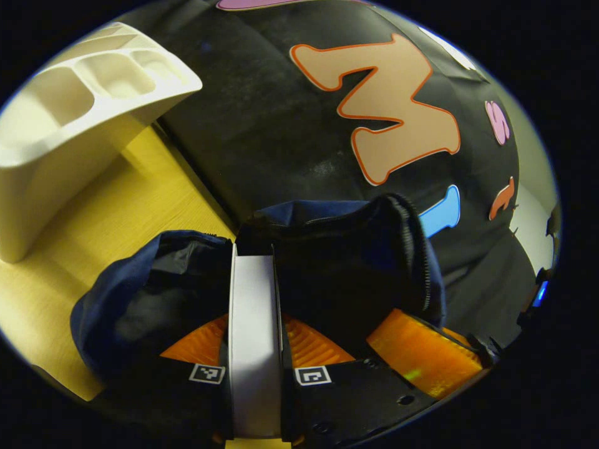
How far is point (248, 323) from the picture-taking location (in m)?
0.107

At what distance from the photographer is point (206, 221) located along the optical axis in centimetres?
37.5

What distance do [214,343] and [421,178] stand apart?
50.6cm

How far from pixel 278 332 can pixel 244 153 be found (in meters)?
0.342

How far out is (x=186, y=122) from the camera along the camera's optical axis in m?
0.300

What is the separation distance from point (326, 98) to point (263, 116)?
0.118 metres

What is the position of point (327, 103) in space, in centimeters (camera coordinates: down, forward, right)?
(-23.5, 28.6, 6.0)

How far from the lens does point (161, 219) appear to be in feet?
0.850

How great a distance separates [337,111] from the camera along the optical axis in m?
0.296

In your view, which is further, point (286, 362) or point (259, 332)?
point (259, 332)

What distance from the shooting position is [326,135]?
326 millimetres

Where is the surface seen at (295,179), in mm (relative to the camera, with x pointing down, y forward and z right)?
(-99, 382, -6)

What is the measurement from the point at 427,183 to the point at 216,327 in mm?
519

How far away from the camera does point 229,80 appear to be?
0.251 meters

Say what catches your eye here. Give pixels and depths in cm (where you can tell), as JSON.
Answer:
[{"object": "yellow table", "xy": [112, 206]}, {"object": "book", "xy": [253, 287], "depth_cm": 12.7}, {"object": "blue schoolbag", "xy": [136, 305]}]

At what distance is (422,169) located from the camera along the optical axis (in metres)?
0.386

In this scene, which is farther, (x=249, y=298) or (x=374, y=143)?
(x=374, y=143)

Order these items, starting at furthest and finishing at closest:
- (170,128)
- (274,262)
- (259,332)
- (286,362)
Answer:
(170,128)
(274,262)
(259,332)
(286,362)
